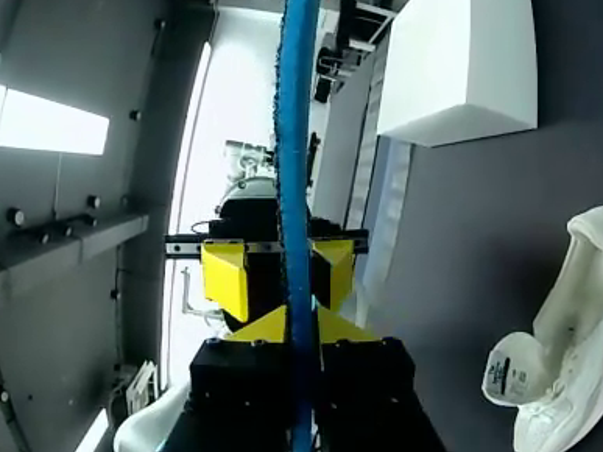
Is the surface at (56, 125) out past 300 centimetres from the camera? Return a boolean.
False
